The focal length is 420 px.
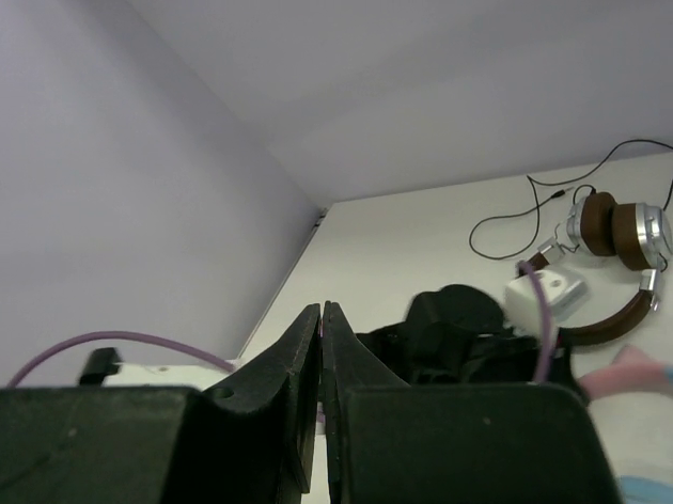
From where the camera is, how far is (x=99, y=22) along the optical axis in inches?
31.13

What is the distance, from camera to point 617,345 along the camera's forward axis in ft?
1.52

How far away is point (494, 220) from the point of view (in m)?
0.70

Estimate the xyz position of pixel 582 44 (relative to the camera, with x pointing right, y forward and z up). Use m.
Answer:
(0.312, 0.532, 0.264)

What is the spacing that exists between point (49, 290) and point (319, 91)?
60.6 cm

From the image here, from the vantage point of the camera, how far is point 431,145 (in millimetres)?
786

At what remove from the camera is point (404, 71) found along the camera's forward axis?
2.247 feet

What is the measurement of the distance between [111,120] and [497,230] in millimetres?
733

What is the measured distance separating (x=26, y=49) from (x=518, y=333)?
2.862 ft

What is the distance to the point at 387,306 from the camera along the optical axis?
72.0 centimetres

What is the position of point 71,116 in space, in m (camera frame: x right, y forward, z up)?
(-0.479, 0.756, 0.244)

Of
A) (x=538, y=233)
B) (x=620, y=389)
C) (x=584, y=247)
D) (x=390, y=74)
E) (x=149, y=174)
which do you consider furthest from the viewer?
(x=149, y=174)

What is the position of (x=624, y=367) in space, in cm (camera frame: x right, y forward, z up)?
(29.2, 42.2, -11.8)

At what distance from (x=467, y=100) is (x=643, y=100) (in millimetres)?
235

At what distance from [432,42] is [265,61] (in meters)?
0.34

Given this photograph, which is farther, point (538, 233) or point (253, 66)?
point (253, 66)

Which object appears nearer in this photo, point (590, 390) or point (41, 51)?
point (590, 390)

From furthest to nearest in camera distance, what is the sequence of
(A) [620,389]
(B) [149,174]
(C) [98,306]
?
(B) [149,174], (C) [98,306], (A) [620,389]

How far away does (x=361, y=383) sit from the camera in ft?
0.26

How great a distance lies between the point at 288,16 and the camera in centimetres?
70.2

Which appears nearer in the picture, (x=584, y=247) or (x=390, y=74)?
(x=584, y=247)

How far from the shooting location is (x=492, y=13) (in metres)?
0.55

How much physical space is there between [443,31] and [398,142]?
243 millimetres
